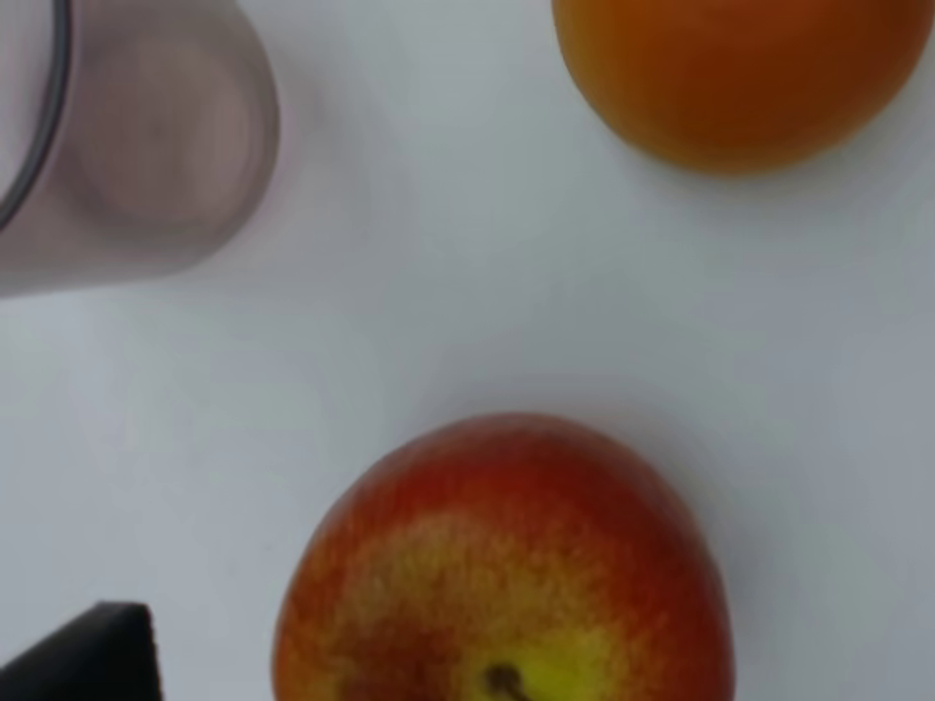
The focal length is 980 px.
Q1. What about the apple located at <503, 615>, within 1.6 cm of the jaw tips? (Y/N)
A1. N

